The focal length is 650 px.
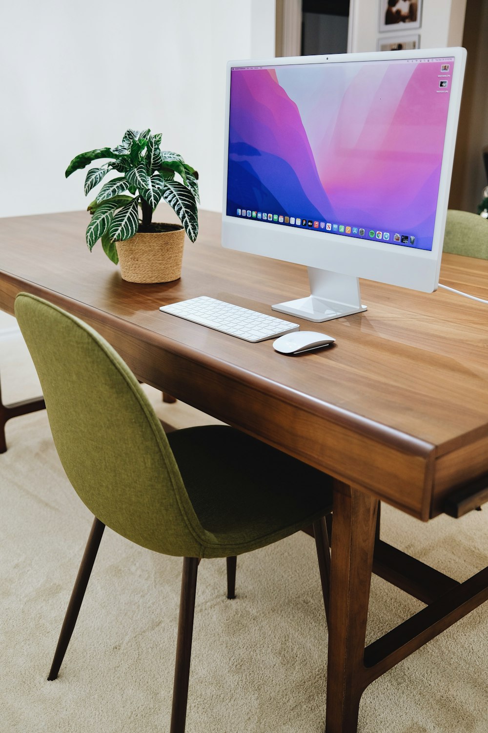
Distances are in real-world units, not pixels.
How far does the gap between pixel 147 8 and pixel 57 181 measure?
1.13 m

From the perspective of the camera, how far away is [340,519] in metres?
1.06

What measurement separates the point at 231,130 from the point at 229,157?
0.06 meters

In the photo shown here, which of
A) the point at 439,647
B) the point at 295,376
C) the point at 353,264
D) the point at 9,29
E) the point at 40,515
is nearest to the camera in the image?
the point at 295,376

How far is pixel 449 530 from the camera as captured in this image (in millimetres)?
1889

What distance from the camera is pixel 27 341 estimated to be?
3.49ft

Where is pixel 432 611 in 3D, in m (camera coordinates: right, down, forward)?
(0.37, 0.48, 1.28)

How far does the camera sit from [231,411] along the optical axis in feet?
3.56

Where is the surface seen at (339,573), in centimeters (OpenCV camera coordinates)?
(16, 34, 108)

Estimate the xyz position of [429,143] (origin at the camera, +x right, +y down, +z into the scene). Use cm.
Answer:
(31, -37, 107)

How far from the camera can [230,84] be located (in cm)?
141

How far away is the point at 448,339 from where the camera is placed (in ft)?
3.90

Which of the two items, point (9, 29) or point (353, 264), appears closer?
point (353, 264)

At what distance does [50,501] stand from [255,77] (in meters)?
1.39

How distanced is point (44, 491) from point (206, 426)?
34.6 inches

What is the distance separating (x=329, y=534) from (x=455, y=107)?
40.1 inches

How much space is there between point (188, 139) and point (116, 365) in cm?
354

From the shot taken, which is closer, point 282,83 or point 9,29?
point 282,83

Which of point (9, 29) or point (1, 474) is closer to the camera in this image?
point (1, 474)

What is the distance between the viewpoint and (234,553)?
1.09 meters

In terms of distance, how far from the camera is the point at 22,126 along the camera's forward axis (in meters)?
3.38

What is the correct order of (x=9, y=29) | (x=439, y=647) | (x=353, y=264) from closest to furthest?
(x=353, y=264) → (x=439, y=647) → (x=9, y=29)

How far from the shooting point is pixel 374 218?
118 cm
